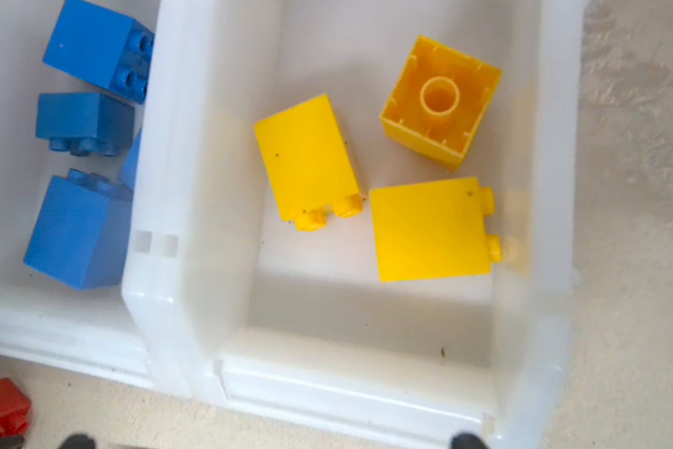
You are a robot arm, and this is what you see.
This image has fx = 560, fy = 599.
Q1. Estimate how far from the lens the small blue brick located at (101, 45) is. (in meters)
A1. 0.252 m

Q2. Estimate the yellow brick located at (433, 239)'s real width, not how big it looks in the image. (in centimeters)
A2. 3.8 cm

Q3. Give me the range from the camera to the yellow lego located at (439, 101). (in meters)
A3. 0.205 m

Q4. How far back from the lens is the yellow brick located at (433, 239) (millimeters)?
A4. 201 mm

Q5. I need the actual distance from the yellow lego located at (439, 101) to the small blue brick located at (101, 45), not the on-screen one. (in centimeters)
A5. 14.8 cm

